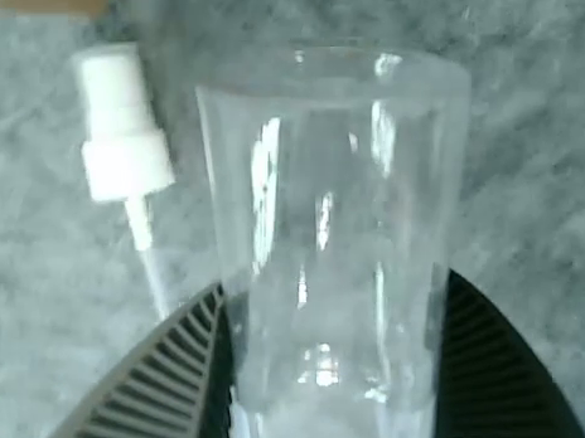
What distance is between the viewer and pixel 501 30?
0.525 ft

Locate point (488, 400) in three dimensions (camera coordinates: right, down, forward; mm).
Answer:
(35, 33, 101)

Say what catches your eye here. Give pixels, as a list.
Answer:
- clear bottle (330, 209)

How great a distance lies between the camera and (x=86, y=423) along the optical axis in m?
0.10

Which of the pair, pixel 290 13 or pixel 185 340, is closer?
pixel 185 340

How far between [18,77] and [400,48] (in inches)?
5.03

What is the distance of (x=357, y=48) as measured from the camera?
0.17 meters

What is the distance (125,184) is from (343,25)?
0.263 ft

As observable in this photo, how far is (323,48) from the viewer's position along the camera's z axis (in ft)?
0.56

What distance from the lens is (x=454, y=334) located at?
0.12 m

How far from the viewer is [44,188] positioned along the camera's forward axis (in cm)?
20.8

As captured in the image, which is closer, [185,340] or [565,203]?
[185,340]

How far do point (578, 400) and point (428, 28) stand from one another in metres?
0.13

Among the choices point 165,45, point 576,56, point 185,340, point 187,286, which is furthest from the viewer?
point 187,286

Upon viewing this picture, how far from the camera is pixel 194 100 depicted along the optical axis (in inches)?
7.29

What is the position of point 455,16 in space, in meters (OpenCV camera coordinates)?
(0.047, -0.058, 0.162)

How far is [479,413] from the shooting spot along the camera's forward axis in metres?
0.10

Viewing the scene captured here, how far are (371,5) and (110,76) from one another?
3.13 inches
